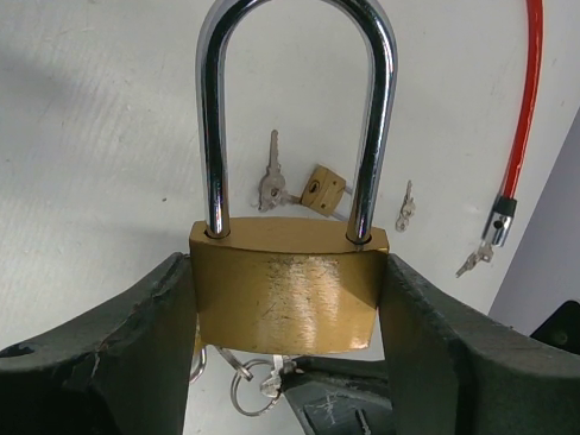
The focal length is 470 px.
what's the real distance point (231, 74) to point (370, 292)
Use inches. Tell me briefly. The distance is about 6.1 in.
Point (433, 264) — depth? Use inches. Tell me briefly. Close to 19.9 in.
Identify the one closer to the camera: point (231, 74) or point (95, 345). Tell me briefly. That would be point (95, 345).
